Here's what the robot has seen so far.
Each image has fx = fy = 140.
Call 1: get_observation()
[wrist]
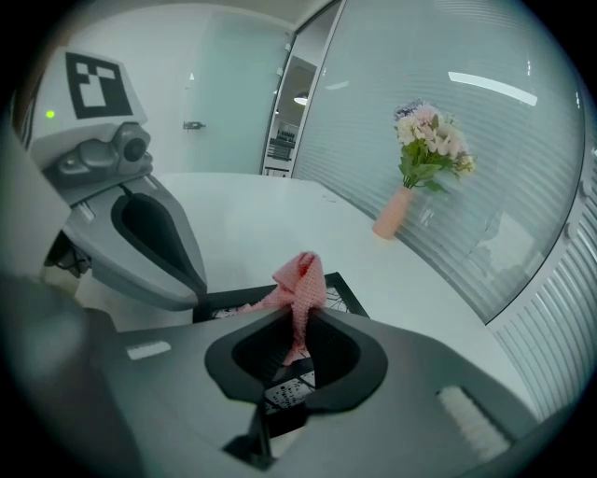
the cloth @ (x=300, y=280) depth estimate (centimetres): 10.7
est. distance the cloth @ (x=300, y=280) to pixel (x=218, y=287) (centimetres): 8.3
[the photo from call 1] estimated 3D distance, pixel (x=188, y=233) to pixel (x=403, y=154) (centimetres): 35.0
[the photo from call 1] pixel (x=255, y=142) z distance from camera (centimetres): 139.7
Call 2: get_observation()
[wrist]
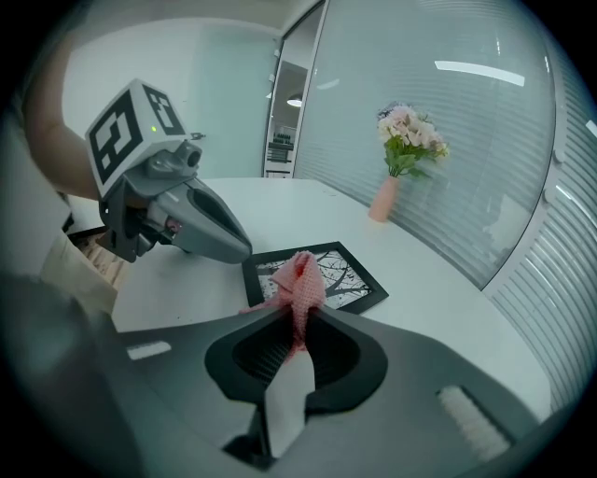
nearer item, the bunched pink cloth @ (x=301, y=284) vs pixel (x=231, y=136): bunched pink cloth @ (x=301, y=284)
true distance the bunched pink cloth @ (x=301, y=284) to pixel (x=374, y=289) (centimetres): 10.9
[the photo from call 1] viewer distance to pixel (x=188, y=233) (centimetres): 9.7
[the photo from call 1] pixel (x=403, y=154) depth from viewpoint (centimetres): 21.4
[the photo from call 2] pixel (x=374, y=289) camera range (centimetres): 15.6
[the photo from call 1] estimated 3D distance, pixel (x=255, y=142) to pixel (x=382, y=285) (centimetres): 177.9
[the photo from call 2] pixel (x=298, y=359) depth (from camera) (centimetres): 10.5
